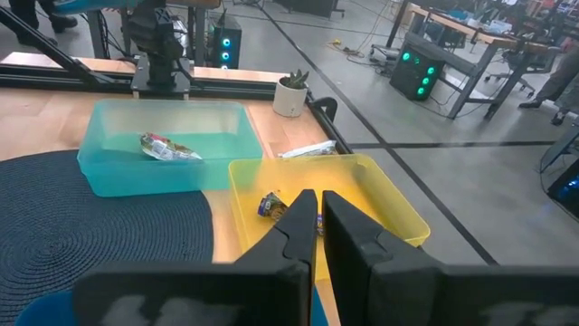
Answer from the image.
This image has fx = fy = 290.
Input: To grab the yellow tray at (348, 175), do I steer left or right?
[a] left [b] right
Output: b
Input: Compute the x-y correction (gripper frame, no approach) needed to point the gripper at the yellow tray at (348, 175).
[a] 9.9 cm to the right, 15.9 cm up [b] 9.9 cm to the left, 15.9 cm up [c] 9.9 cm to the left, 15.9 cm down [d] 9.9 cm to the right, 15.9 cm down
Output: d
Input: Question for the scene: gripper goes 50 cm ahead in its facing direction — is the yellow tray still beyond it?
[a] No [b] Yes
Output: a
